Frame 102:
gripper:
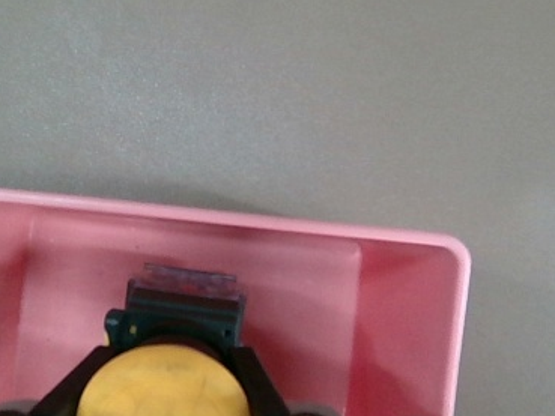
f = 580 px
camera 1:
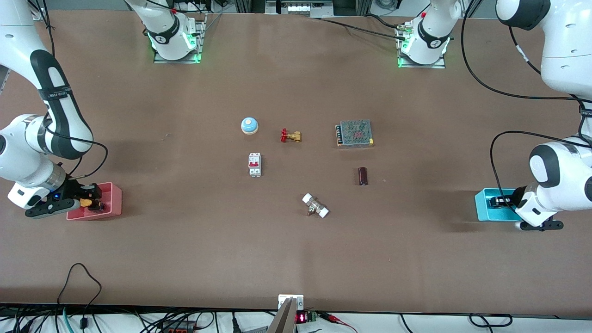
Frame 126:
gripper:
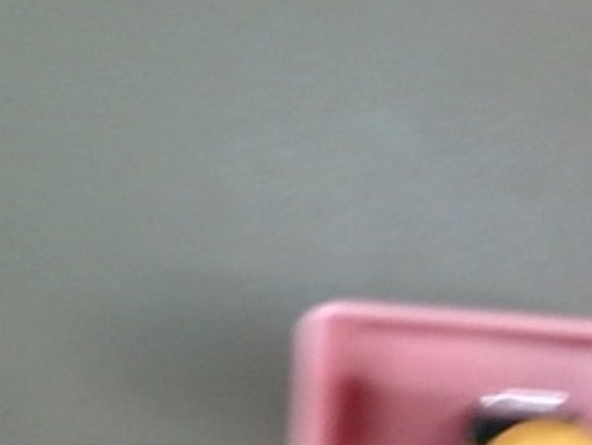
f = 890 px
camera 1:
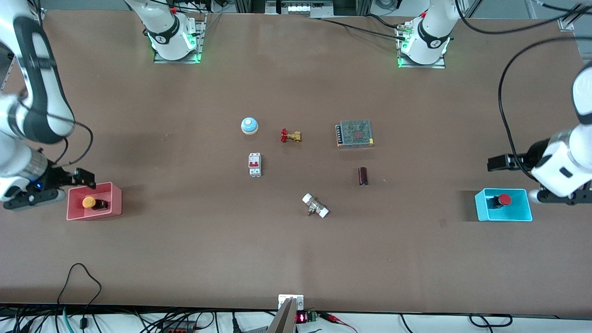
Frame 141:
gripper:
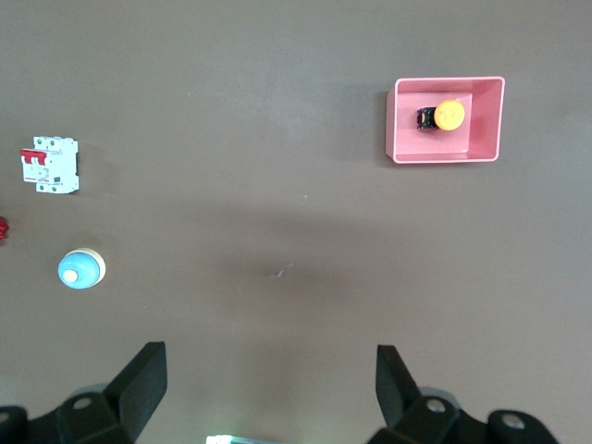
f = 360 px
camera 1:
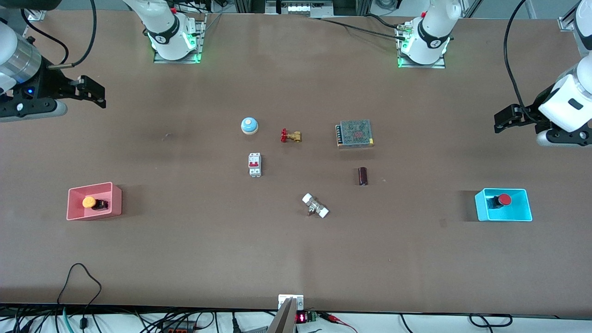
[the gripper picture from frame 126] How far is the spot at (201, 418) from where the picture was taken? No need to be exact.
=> 0.33 m
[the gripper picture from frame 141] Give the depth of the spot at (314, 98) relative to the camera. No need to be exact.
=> 0.53 m
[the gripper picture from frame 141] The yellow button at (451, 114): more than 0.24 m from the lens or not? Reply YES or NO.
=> YES
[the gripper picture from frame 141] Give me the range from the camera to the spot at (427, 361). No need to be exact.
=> 0.62 m
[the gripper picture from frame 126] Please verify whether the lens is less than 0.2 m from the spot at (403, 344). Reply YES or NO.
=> NO
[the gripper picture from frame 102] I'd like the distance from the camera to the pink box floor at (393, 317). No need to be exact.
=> 0.20 m
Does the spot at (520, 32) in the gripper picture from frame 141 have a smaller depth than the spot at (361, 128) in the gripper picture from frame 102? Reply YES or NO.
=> NO
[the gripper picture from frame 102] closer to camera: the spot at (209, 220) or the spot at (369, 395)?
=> the spot at (209, 220)
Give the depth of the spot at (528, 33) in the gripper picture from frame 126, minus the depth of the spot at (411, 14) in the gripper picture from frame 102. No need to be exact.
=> 0.09 m
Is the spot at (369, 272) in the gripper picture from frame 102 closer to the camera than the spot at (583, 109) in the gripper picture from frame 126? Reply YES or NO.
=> YES
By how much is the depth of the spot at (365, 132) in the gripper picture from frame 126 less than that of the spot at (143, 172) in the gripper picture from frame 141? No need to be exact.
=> 0.22 m
